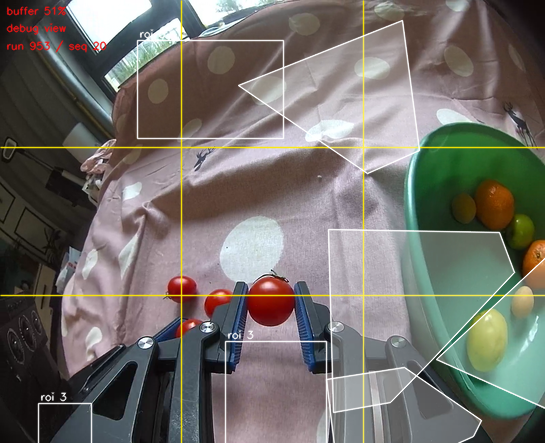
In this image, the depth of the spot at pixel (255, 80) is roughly 325 millimetres.
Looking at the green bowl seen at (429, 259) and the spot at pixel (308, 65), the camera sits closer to the green bowl seen at (429, 259).
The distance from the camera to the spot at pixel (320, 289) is 155 millimetres.
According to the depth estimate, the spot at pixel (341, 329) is 77 millimetres from the camera.
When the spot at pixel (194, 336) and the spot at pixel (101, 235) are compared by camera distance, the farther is the spot at pixel (101, 235).
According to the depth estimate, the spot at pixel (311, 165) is 199 millimetres from the camera.
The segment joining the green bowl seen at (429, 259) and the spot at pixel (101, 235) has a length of 514 millimetres.
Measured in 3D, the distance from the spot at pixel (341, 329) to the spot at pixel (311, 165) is 164 millimetres.
